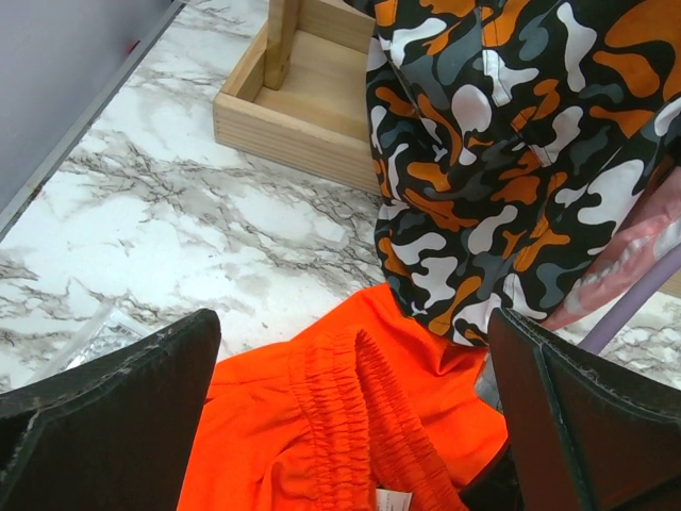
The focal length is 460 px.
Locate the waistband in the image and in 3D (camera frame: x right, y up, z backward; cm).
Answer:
[349,426], at (0.6, -11.3, -30.2)

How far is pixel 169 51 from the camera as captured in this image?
537 millimetres

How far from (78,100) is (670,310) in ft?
2.20

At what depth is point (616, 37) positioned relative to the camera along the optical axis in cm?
21.9

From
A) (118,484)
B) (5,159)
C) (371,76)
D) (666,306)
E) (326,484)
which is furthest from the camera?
(666,306)

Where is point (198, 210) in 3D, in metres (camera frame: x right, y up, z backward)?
(-0.129, 0.041, -0.434)

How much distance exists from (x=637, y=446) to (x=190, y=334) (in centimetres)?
10.6

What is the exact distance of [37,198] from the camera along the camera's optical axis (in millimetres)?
414

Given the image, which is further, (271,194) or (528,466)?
(271,194)

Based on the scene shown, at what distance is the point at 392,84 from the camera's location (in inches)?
14.31

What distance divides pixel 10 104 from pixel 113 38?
0.539 ft

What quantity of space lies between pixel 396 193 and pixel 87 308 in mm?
258

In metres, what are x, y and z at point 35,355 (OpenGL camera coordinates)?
(-0.218, -0.072, -0.347)

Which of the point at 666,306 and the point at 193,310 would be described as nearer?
the point at 193,310

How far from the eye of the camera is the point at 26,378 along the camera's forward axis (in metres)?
0.34

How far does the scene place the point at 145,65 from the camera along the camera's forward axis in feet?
1.70

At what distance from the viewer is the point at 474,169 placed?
0.29 m

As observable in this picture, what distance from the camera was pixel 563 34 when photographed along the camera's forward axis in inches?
8.49
